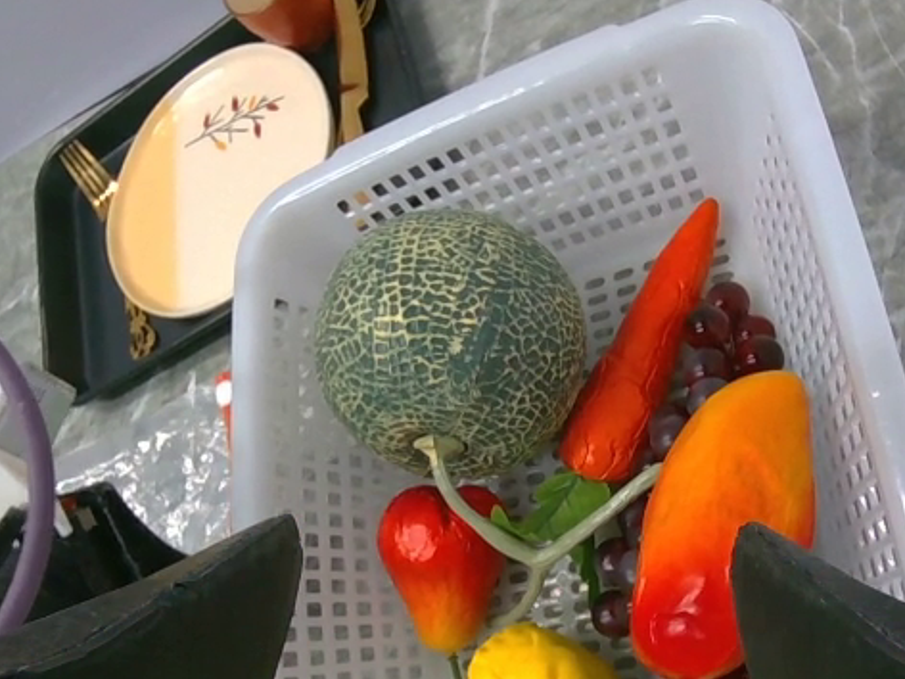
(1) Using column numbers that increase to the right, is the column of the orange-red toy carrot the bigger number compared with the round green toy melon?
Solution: yes
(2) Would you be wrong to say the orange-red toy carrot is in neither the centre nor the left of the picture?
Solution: no
